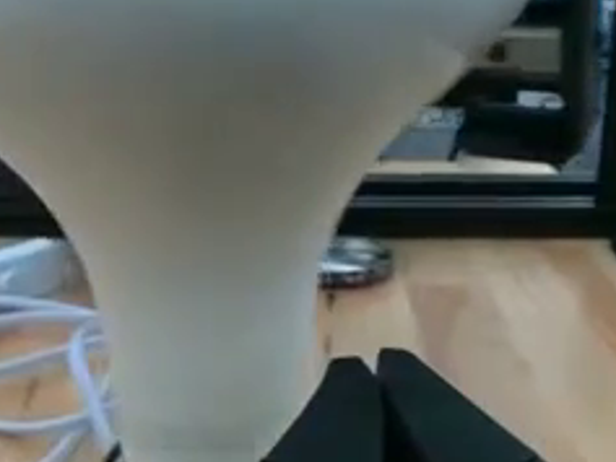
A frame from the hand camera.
closest between point (x=404, y=240) and point (x=6, y=338)	Point (x=6, y=338)
closest between point (x=534, y=323) and point (x=175, y=123)	Point (x=175, y=123)
closest between point (x=32, y=128) and point (x=367, y=221)	Point (x=32, y=128)
point (x=92, y=198) distance from viewpoint	107 mm
point (x=367, y=221) / point (x=175, y=123) distance	422 mm
